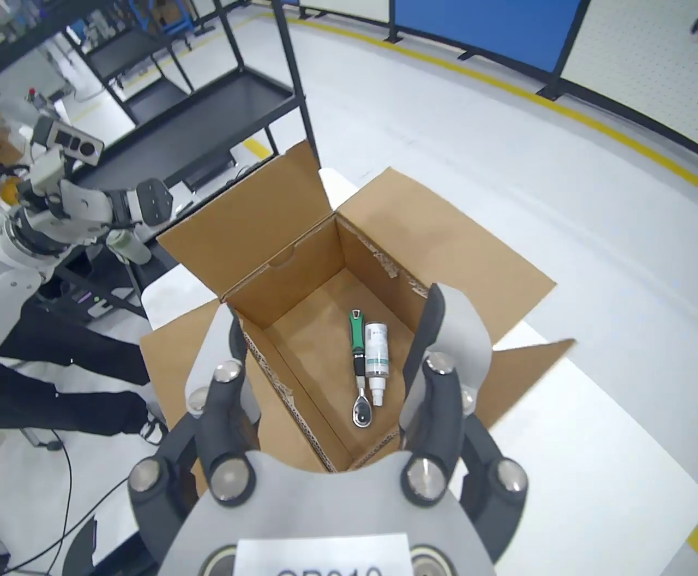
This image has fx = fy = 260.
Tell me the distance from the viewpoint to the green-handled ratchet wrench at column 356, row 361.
approx. 1.5 ft

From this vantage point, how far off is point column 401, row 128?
approx. 5.7 ft

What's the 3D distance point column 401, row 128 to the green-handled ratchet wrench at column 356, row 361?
approx. 6.0 ft

